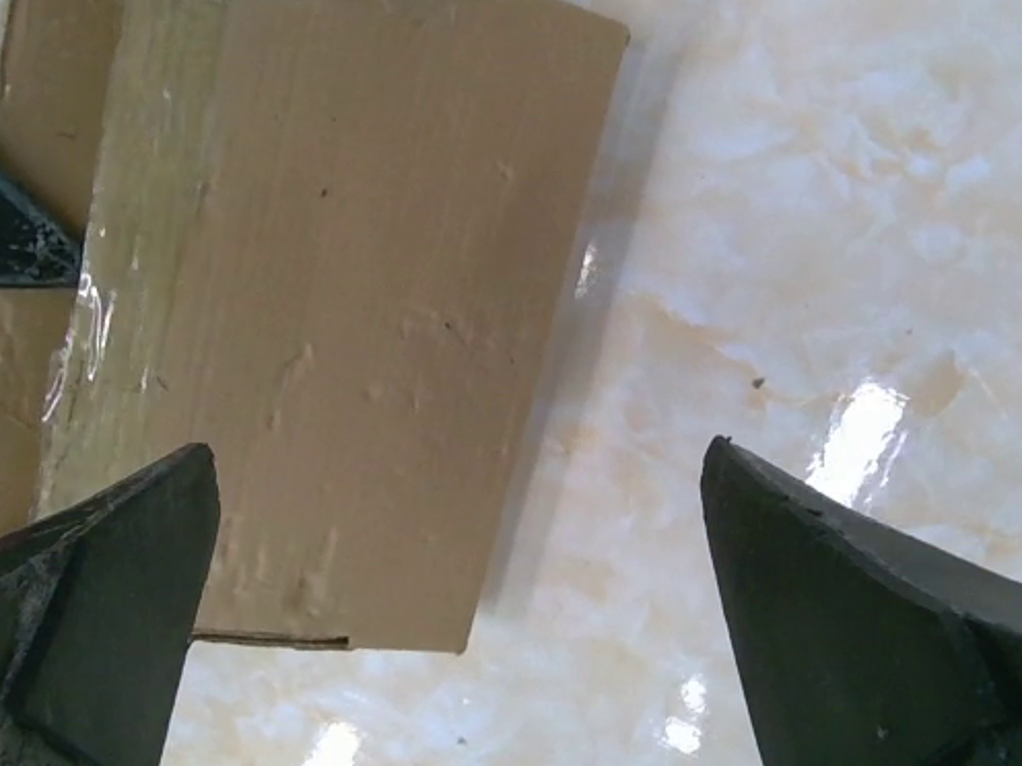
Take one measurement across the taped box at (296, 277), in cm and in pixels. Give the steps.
Real size ≈ 14.0 cm
Edges: (62, 217), (547, 343)
Size in the image = √((547 − 62)² + (343 − 217)²) = 501 px
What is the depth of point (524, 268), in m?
0.240
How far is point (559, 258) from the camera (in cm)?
24.4
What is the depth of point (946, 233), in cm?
24.3
